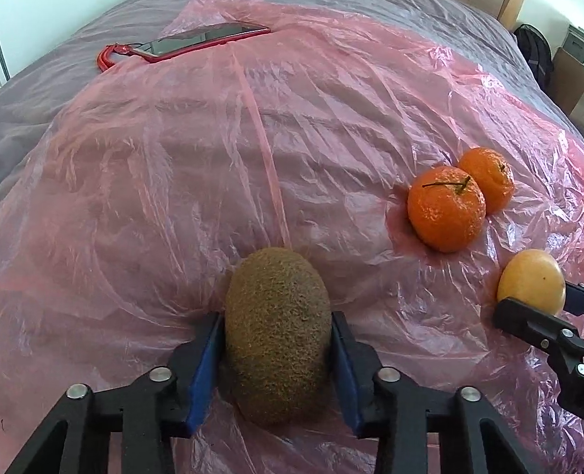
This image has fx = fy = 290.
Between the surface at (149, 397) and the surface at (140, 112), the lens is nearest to the surface at (149, 397).
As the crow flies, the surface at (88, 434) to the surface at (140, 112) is 6.4 inches.
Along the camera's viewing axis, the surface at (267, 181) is 5.4 inches out.
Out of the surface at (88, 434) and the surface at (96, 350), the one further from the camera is the surface at (96, 350).
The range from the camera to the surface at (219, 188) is 5.1 inches.
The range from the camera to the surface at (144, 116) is 5.6 inches.
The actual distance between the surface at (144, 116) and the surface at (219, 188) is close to 2.9 inches.
